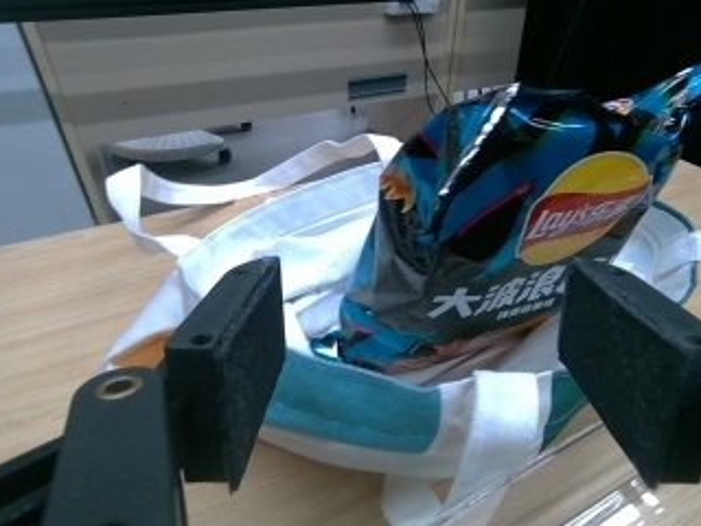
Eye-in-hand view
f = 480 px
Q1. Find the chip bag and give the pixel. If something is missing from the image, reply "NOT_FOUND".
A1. column 522, row 220

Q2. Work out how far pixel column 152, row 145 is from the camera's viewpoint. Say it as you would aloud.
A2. One hundred seventy-three centimetres

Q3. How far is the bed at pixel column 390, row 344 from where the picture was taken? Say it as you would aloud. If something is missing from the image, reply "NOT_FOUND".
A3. NOT_FOUND

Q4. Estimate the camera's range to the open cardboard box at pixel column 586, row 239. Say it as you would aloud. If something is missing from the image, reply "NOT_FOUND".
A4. NOT_FOUND

